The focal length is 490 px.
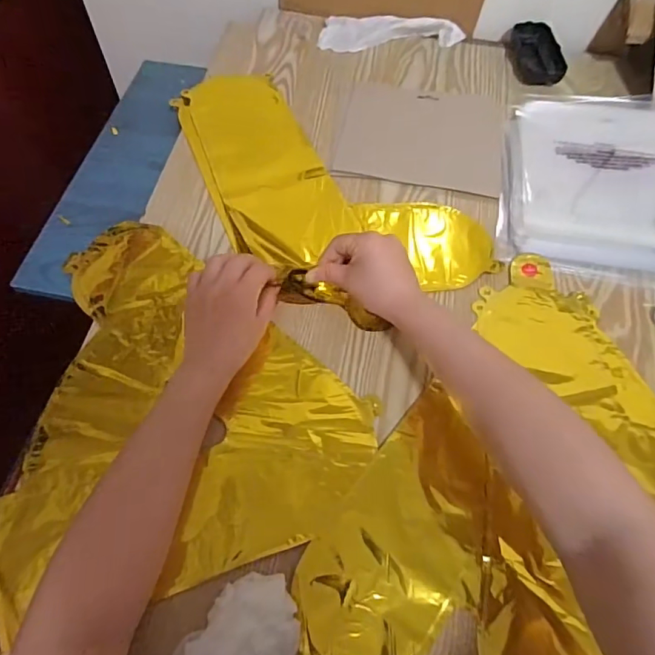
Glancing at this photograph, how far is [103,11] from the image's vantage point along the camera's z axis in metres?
0.817

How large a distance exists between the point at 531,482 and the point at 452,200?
338 mm

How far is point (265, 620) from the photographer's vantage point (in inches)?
13.50

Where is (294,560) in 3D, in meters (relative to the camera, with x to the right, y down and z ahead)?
(-0.026, 0.179, 0.375)

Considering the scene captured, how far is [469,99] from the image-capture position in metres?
0.643

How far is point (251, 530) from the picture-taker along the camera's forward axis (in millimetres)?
384

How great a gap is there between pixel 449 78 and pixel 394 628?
64.5 centimetres

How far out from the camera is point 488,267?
1.682ft

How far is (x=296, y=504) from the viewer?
0.391m

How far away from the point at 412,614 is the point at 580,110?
58.5 cm

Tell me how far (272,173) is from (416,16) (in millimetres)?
348

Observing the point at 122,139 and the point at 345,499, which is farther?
the point at 122,139

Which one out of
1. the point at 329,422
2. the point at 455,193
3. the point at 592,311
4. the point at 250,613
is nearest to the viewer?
the point at 250,613

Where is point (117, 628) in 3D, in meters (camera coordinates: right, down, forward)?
(-0.136, 0.195, 0.310)

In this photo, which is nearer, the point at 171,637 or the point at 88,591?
the point at 88,591

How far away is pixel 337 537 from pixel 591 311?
0.329m

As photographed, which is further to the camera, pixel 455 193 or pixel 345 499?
pixel 455 193

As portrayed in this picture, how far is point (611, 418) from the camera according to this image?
0.447 metres

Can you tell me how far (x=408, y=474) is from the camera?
413mm

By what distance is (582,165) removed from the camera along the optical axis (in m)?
0.583

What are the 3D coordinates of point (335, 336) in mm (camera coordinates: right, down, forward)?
(7, 9, 471)

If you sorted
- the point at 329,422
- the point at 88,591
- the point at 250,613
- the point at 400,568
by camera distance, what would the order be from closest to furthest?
1. the point at 88,591
2. the point at 250,613
3. the point at 400,568
4. the point at 329,422

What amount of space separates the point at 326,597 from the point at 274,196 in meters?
0.394
